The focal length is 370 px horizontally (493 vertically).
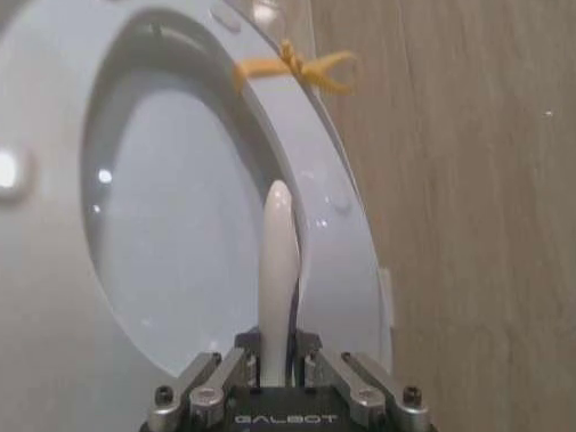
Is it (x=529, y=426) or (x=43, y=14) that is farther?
(x=529, y=426)

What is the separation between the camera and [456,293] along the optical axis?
2.307 ft

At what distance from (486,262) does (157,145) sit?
1.837ft

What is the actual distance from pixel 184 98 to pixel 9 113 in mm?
196

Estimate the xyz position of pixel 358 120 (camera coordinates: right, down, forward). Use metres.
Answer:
(0.166, -0.173, 0.918)

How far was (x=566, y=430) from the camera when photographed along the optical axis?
22.12 inches

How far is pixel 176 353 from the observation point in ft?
1.112

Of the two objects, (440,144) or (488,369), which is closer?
(488,369)

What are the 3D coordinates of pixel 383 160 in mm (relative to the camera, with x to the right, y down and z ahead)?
(210, -93, 852)

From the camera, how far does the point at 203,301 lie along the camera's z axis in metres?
0.374

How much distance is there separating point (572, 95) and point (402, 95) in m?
0.307

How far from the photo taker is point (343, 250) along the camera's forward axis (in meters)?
0.382

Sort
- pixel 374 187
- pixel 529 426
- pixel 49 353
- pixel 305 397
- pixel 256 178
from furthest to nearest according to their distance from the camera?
pixel 374 187
pixel 529 426
pixel 256 178
pixel 49 353
pixel 305 397

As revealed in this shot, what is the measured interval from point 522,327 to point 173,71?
598 millimetres

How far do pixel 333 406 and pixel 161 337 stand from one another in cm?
24.6

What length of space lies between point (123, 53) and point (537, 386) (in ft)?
2.224

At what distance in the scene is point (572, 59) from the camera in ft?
1.870

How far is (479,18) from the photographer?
0.684 m

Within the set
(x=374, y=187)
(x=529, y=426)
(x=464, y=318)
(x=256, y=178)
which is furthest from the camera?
(x=374, y=187)

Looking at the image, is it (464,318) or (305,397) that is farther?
(464,318)

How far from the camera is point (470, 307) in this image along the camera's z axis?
68.1 centimetres

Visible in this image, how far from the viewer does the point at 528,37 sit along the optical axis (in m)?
0.617

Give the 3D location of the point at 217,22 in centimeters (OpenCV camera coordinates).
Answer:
(-8.8, -17.7, 45.2)
